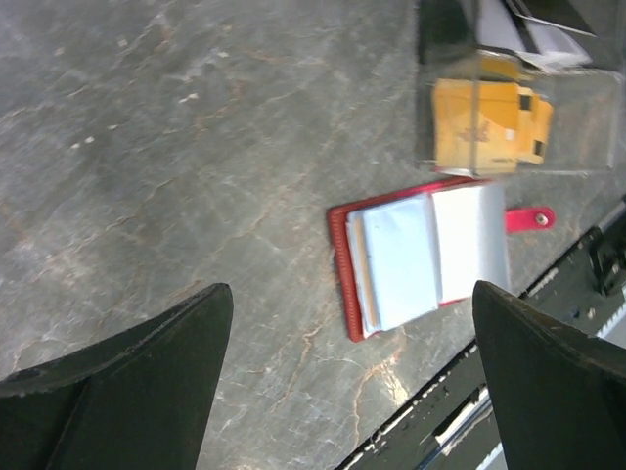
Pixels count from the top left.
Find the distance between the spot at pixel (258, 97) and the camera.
roughly 0.271 m
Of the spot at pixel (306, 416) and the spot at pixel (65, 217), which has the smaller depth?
the spot at pixel (65, 217)
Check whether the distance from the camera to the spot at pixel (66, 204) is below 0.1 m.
nope
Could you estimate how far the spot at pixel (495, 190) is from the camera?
roughly 0.320 m
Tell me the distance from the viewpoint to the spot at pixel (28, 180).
roughly 0.232 m
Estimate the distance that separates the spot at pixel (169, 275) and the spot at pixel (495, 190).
roughly 0.243 m
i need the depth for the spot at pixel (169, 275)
roughly 0.265 m
